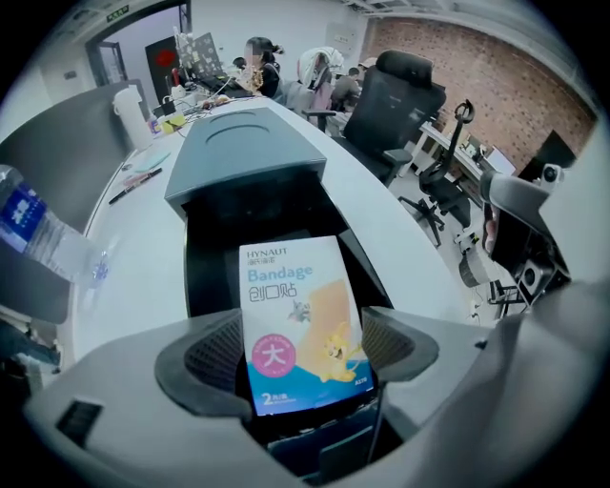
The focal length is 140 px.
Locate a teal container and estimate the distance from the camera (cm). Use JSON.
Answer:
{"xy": [242, 156], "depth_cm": 12.0}

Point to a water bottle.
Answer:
[38, 234]

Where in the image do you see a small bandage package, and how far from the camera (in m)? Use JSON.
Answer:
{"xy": [295, 320], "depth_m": 0.085}

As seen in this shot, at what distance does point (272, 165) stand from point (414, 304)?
0.699 ft

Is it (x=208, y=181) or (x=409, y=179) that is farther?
(x=409, y=179)

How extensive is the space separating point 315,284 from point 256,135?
0.177 meters

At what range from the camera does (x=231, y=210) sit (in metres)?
0.130

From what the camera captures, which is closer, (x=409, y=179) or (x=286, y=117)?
(x=286, y=117)

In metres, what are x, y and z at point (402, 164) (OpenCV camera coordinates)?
(0.414, -0.331, 0.495)

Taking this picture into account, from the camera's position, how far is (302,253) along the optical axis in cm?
10.4

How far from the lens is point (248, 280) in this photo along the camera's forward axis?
9.4cm

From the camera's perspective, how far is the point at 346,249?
109 millimetres

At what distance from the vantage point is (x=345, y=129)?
2.808 feet

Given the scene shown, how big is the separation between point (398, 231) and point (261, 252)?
0.188 m

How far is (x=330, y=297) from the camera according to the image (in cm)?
9.2

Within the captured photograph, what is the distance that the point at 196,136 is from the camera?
0.141m

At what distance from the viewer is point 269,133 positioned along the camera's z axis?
14.9 cm

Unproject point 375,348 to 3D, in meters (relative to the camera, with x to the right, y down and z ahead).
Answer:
(0.039, 0.059, 0.064)
